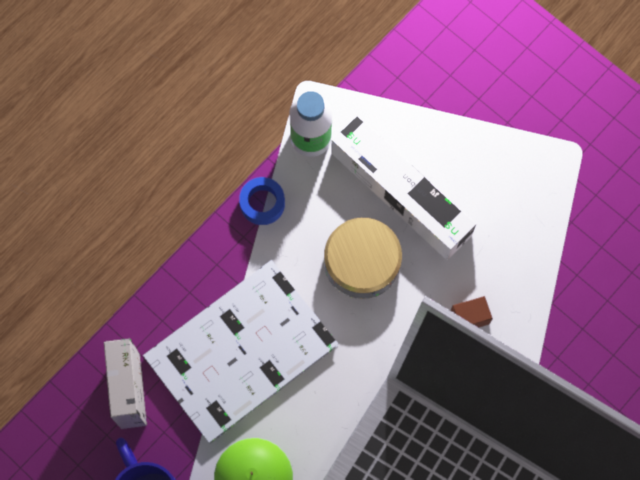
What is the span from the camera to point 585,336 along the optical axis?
1.508 m

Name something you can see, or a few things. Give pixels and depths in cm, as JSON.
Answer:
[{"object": "box", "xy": [125, 384], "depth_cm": 140.9}, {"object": "book", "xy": [240, 351], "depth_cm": 148.9}]

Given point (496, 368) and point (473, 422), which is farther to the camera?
point (473, 422)

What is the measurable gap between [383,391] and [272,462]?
0.154m

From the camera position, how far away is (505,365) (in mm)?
1326

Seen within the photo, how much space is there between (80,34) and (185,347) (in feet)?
3.993

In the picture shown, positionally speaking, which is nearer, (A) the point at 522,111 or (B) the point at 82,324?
(A) the point at 522,111

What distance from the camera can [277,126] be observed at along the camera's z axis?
250.9 cm

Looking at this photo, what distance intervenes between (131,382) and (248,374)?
13.7 cm

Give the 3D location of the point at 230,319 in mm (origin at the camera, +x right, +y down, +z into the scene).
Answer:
(-97, 86, 1499)

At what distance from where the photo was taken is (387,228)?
150.7cm

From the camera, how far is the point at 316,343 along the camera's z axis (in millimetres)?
1492

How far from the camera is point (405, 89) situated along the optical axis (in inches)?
62.59

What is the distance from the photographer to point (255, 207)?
154.9 cm

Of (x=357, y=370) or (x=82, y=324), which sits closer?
(x=357, y=370)

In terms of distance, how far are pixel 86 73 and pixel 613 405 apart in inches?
54.22

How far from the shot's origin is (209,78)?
253.5 cm

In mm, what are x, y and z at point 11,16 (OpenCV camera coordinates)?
(-575, -416, 2570)
